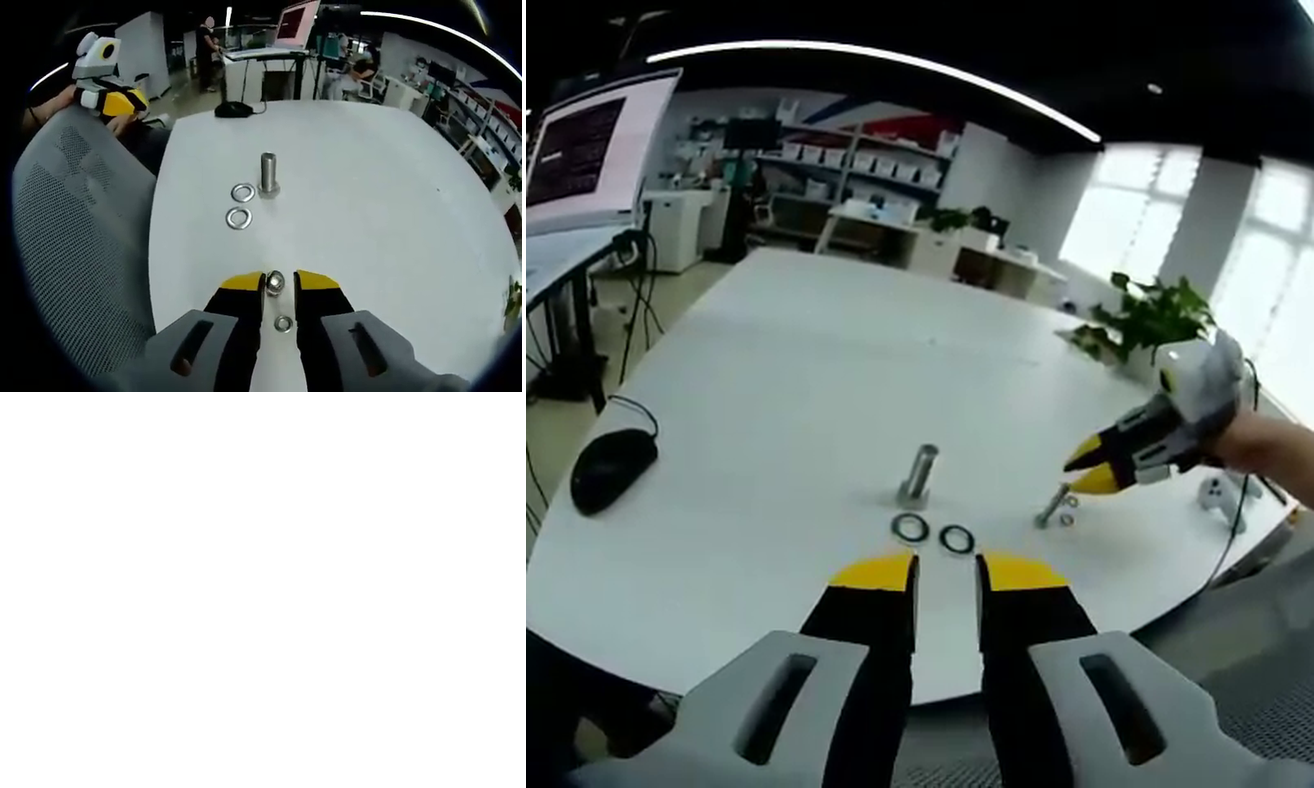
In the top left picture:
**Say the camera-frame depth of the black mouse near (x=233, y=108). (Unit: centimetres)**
42 centimetres

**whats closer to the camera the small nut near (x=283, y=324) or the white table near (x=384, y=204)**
the small nut

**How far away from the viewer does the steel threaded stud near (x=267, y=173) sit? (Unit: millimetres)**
225 millimetres

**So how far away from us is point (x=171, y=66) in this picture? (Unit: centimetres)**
314 centimetres

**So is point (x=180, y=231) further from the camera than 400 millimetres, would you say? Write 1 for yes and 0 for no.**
0

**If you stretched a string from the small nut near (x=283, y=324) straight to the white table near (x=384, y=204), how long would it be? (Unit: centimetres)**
24 centimetres

